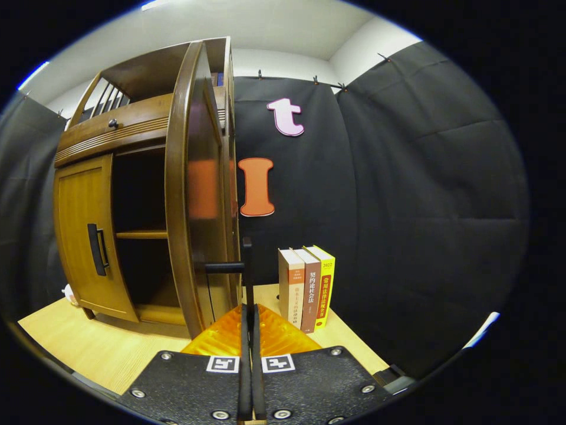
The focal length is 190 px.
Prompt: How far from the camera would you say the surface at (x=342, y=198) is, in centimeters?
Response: 59.2 centimeters, roughly.

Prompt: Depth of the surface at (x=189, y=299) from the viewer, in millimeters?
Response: 91 millimeters from the camera.

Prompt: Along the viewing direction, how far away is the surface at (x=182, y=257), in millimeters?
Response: The surface at (x=182, y=257) sits about 91 millimeters away.

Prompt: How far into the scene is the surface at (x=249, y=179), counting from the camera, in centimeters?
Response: The camera is 50.6 centimeters from the surface at (x=249, y=179).

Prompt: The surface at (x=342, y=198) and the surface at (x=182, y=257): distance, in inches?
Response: Roughly 22.3 inches in a straight line.

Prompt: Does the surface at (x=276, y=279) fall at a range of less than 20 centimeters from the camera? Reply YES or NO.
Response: NO

